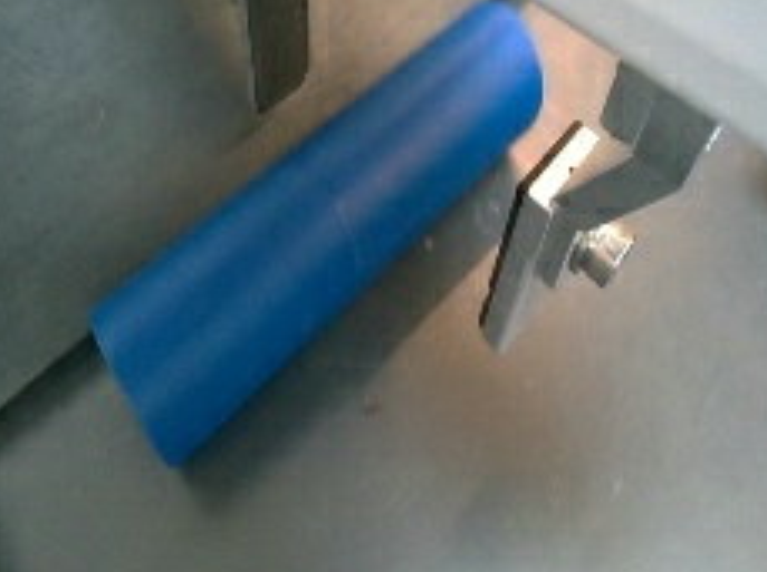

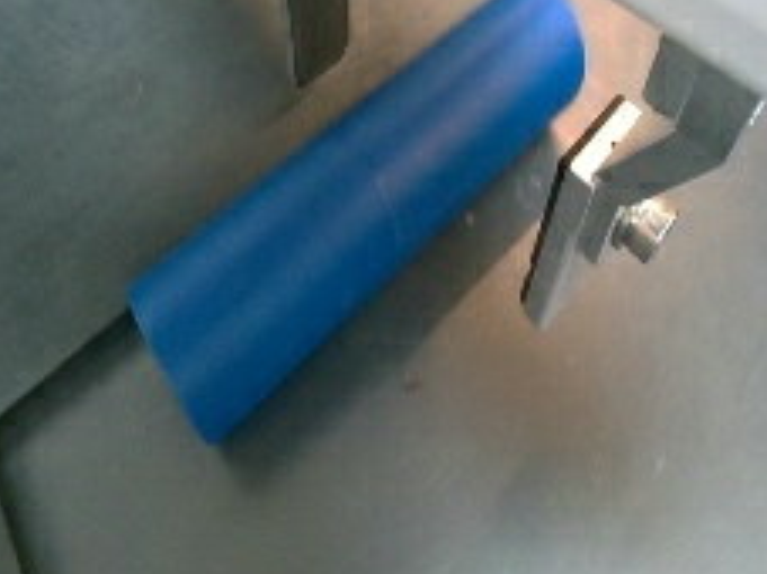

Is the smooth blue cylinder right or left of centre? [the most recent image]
left
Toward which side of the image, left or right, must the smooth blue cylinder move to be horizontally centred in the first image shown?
right
